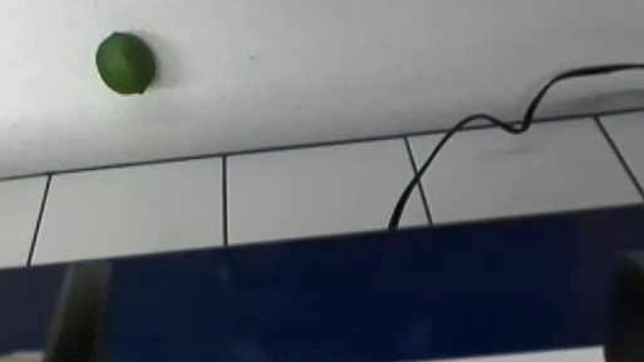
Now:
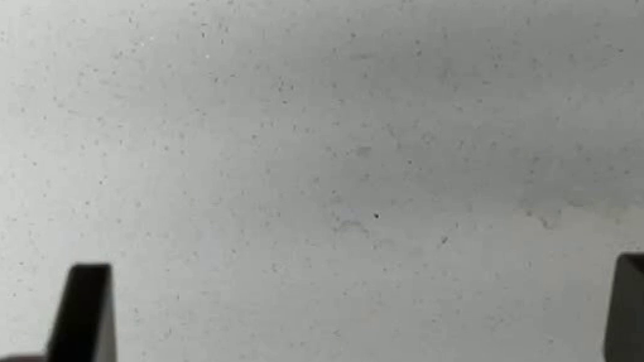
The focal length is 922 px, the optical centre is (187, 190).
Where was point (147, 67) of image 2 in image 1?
out of view
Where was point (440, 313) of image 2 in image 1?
out of view
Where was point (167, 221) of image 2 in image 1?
out of view
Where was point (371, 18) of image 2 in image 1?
out of view
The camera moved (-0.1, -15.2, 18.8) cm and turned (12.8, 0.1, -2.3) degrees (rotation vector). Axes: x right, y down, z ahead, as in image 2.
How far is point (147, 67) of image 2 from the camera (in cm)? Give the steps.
Match in image 1: out of view, so can't triangulate
Depth ≈ 65.9 cm
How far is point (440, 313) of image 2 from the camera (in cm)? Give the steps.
Match in image 1: out of view, so can't triangulate
Depth ≈ 73.2 cm
